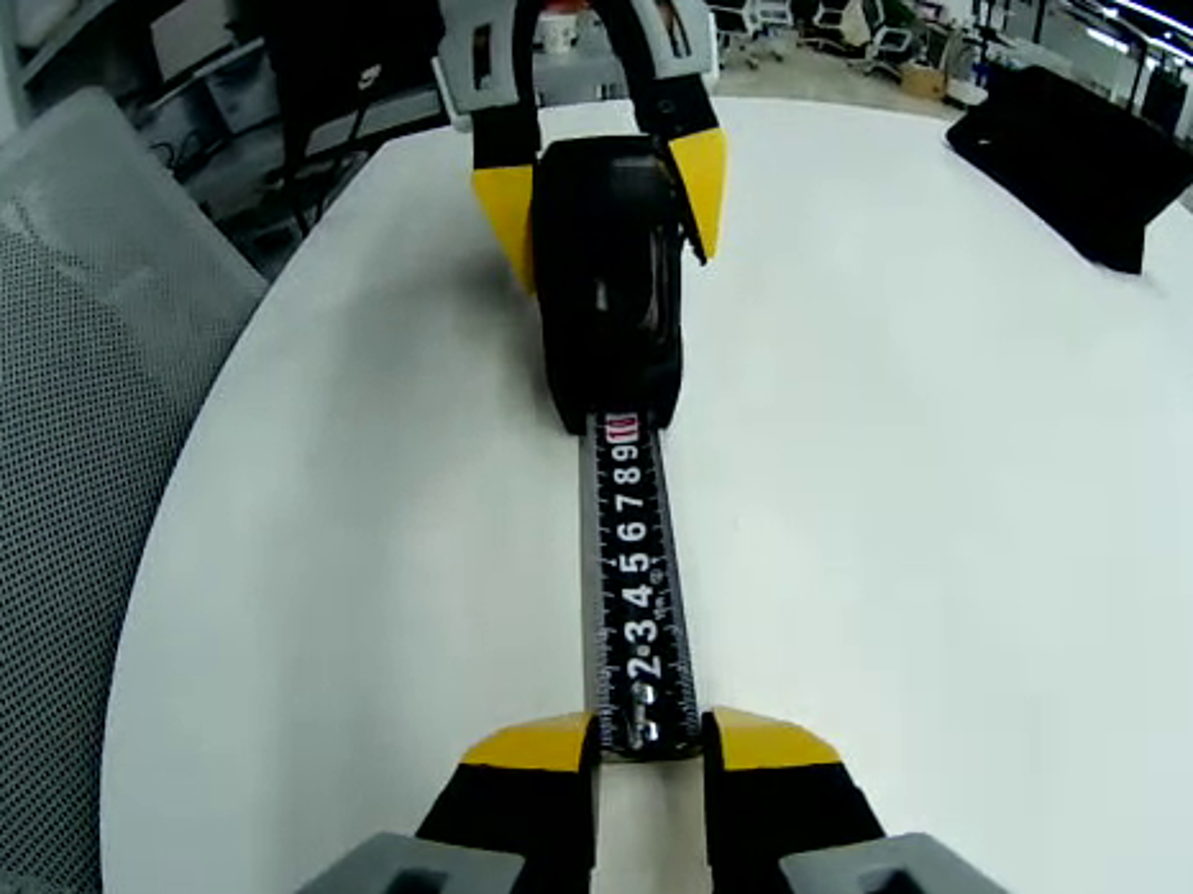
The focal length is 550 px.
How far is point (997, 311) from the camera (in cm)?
22.7
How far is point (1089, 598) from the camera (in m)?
0.133
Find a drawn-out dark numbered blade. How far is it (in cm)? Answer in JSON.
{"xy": [641, 639], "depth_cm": 13.1}
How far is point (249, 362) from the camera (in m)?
0.226
